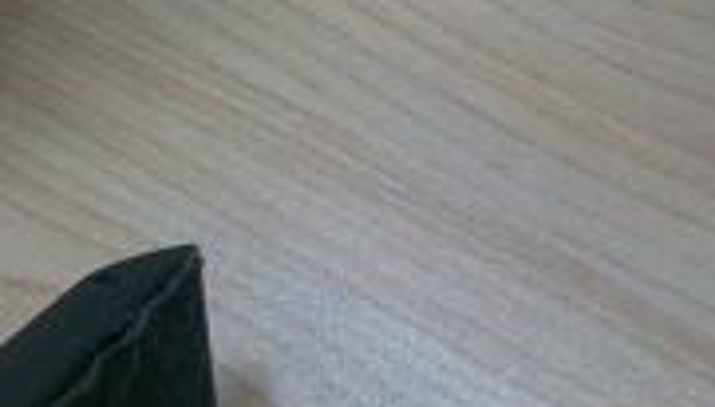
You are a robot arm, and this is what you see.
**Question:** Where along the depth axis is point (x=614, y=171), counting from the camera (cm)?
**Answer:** It's about 11.4 cm away.

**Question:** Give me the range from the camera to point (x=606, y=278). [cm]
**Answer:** Looks like 10.6 cm.

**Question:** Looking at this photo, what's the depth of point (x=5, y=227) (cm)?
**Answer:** Its depth is about 12.3 cm.

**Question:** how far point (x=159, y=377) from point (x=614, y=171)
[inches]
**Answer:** Roughly 2.6 in.

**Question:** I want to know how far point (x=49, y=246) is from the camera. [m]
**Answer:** I'd estimate 0.120 m.

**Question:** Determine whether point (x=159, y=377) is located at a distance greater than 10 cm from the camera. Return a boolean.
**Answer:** false

